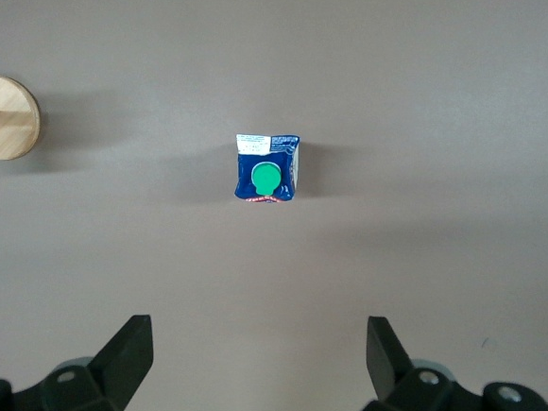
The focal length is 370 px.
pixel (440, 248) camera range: 0.599 meters
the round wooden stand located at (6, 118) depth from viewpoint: 0.563 meters
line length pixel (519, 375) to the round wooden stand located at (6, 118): 0.943 meters
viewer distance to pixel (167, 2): 0.558 meters
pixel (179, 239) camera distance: 0.611 meters
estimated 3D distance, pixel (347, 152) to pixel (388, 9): 0.225 meters
